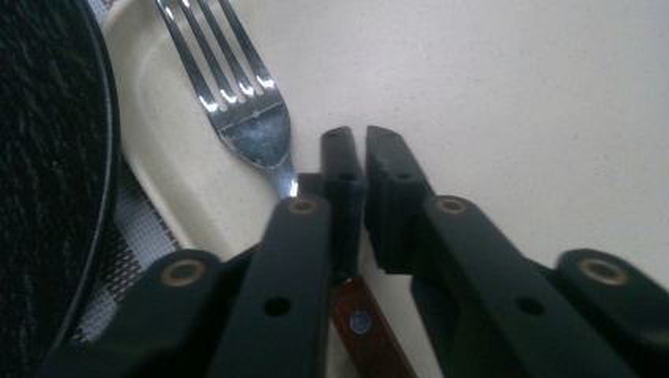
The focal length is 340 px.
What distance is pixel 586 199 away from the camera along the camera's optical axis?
121 millimetres

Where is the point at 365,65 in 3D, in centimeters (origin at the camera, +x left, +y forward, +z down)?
(-1.1, 12.2, -4.4)

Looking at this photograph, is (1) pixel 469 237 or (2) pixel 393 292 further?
(2) pixel 393 292

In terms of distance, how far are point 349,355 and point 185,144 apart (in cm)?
8.2

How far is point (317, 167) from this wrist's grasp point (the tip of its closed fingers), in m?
0.01

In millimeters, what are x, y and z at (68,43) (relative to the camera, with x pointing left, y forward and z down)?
(75, 96, -41)

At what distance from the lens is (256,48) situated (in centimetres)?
12.0

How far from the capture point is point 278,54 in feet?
0.39

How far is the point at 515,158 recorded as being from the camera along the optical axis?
12.1cm

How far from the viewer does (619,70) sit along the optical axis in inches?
5.22

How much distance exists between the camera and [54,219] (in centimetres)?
8.9

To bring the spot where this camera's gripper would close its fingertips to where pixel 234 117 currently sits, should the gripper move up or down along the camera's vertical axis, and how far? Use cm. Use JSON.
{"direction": "up", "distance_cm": 1.9}

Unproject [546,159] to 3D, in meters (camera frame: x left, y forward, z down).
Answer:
(-0.076, 0.122, -0.011)

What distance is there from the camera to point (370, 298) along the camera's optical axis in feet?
0.31

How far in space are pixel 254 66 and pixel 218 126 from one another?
0.080 feet

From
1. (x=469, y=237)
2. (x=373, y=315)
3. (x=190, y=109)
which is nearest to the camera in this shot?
(x=469, y=237)

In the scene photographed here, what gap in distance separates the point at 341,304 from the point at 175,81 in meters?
0.09

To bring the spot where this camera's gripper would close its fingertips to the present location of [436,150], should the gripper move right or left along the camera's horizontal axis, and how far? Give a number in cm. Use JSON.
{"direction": "right", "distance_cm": 3.1}

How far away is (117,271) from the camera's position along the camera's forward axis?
105 mm

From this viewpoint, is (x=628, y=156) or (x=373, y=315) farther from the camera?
(x=628, y=156)

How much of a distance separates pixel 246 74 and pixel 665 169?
15.7cm

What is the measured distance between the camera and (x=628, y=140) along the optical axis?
0.418 ft

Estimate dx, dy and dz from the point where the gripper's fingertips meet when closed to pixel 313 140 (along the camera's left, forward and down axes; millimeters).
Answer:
(12, 8, -12)

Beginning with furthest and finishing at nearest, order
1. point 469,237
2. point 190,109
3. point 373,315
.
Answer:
point 190,109, point 373,315, point 469,237

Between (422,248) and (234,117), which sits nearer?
(422,248)

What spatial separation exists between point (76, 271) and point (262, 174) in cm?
5.5

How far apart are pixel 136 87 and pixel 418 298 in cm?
10.9
